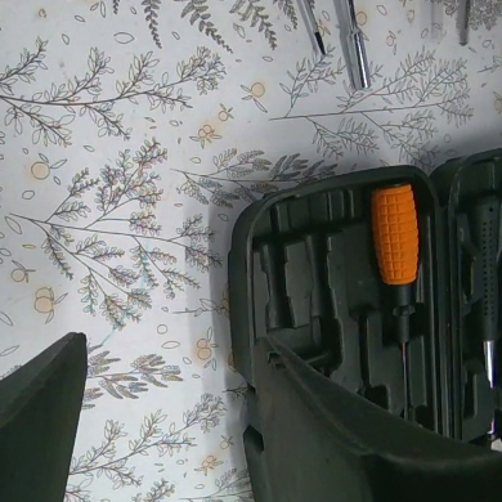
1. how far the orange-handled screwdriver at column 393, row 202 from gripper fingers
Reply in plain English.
The distance separating the orange-handled screwdriver at column 393, row 202 from the fingertips is 0.212 m.
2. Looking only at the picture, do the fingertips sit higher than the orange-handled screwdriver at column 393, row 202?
No.
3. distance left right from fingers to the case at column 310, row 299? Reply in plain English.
The lateral move that lines the hand up with the case at column 310, row 299 is 0.082 m to the right.
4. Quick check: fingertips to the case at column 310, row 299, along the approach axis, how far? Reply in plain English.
Along the gripper's pointing direction, the case at column 310, row 299 lies ahead of the fingertips by 0.101 m.
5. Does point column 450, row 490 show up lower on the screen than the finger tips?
Yes.
